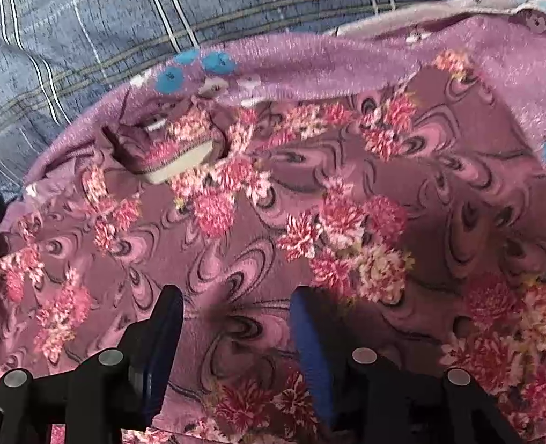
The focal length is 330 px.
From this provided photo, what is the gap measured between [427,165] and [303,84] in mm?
107

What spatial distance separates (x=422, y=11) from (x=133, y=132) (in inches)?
10.01

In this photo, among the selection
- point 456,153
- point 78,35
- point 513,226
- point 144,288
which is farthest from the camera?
point 78,35

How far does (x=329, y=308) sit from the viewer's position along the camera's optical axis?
0.104 m

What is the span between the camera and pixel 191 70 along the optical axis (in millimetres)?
229

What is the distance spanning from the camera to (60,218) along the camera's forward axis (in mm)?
230

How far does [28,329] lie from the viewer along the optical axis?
0.175 meters

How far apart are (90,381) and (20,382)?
19 millimetres

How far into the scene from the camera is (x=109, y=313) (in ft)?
0.521

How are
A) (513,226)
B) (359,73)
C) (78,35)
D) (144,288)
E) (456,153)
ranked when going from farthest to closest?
(78,35) → (359,73) → (144,288) → (456,153) → (513,226)

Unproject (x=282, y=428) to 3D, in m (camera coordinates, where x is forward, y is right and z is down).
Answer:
(0.105, 0.006, 0.077)

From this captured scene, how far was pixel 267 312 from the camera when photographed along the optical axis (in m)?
0.133

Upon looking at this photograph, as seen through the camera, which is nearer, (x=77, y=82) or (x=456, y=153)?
(x=456, y=153)

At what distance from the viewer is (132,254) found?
0.178 meters

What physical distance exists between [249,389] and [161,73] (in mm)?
231

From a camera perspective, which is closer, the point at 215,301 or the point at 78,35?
the point at 215,301

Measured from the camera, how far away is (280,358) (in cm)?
12.1

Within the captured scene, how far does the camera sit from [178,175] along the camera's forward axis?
8.05 inches

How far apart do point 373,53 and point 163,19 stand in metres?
0.166

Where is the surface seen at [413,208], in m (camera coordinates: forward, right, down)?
(0.134, 0.061, -0.005)

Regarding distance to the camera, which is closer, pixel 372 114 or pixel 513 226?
pixel 513 226

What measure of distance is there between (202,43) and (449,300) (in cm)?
24.2

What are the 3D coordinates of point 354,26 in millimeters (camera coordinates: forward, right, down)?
(207, 65, -142)
